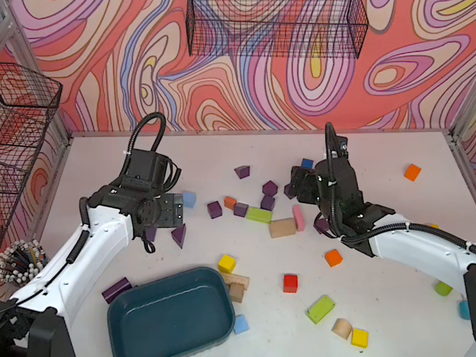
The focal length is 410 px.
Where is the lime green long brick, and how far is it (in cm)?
(264, 216), 104.0 cm
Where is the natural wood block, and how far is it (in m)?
(280, 228), 1.017 m
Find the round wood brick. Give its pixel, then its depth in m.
(342, 327), 0.861 m
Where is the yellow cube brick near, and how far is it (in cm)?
(360, 339), 85.0 cm
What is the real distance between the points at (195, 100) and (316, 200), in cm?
54.3
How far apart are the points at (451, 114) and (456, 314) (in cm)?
60.8
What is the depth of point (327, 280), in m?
0.948
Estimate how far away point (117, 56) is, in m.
1.064
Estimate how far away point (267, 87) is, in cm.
115.0
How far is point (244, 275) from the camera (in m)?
0.940
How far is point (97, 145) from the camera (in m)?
1.248
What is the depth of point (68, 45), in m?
1.039
